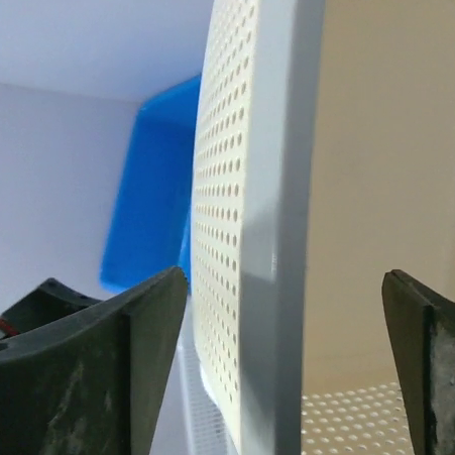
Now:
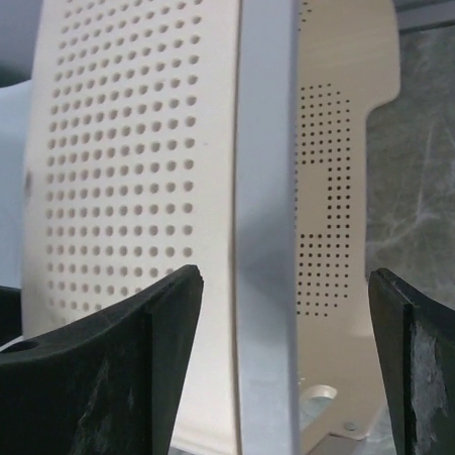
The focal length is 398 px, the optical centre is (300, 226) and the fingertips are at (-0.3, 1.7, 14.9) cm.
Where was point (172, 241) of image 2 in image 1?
[228, 251]
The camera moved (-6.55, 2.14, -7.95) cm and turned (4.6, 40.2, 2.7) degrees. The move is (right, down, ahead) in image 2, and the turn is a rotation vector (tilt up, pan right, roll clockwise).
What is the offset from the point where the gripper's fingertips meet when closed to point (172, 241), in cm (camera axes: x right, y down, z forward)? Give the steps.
Same point in image 1: (228, 251)
Lens distortion: small
Without the rotation = (228, 251) rotated by (-4.6, -40.2, -2.7) degrees = (-183, 322)
Shift in x = -183 − 172 = -355 px
Pixels from centre = -183 − 300 = -483 px
Depth = (focal length × move right − pixels from centre × move ahead) / shift = (398 × (-6.55) − (-483) × (-7.95)) / (-355) = (-2606.9 − 3839.85) / (-355) = -6446.75 / (-355) = 18.2 cm
Right of the camera = (x − centre x) × depth / focal length = (172 − 300) × 18.2 / 398 = -5.9 cm
Down from the camera = (y − centre y) × depth / focal length = (241 − 226) × 18.2 / 398 = 0.7 cm
From the fingertips = (right, down, depth) − fingertips = (-5.9, 0.7, 18.2) − (-0.3, 1.7, 14.9) = (-5.6, -1.0, 3.3) cm
Between the fingers? no
